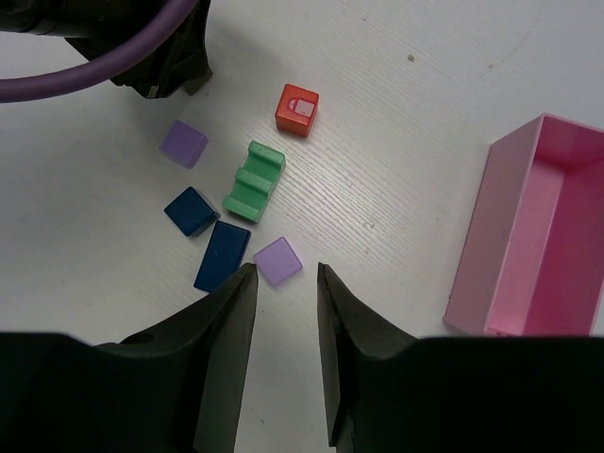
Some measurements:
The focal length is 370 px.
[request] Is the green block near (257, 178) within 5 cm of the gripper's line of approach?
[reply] no
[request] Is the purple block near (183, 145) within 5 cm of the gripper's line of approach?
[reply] no
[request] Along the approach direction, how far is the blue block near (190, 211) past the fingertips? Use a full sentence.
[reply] Only counting the approach direction, the blue block near (190, 211) is forward of the fingertip plane by 11.7 cm.
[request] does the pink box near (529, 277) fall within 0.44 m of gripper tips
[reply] yes
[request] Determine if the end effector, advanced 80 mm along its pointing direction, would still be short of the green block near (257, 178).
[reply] yes
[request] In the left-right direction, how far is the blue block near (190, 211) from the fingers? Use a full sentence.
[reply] Relative to the jaws, the side-to-side position of the blue block near (190, 211) is 8.4 cm left.
